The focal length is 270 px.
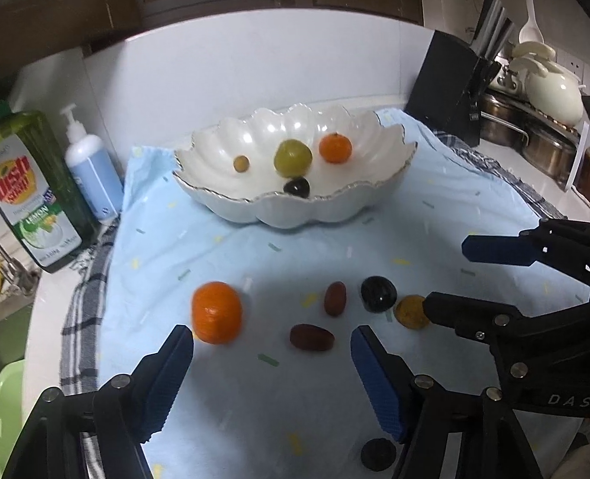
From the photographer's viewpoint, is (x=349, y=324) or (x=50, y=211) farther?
(x=50, y=211)

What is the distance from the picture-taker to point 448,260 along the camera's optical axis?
0.226 m

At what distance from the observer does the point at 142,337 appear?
18.2 centimetres

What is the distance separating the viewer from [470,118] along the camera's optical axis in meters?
0.400

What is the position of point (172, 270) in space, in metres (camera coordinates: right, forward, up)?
(-0.118, 0.237, -0.029)

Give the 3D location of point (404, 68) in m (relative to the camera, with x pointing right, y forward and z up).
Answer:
(0.260, 0.487, 0.398)

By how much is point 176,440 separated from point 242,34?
49.0 cm

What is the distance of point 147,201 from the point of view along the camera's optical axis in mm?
341

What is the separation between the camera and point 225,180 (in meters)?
0.342

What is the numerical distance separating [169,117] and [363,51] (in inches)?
15.27

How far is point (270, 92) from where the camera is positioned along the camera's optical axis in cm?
40.1

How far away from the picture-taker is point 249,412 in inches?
5.64

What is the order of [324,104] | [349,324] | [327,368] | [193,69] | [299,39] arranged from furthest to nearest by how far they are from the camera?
[324,104] → [299,39] → [193,69] → [349,324] → [327,368]

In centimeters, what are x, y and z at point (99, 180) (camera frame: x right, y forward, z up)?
(-25.3, 27.5, 8.4)

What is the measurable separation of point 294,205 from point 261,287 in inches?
2.90

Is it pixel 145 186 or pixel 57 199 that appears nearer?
pixel 57 199

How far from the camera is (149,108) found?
0.318 m

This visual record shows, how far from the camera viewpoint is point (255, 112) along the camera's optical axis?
1.305ft

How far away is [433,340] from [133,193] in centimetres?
39.9

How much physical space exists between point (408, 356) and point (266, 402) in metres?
0.104

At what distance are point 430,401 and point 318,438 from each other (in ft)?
0.339

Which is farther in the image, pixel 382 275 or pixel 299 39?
pixel 299 39

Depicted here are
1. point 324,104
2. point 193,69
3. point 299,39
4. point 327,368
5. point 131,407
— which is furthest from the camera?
point 324,104
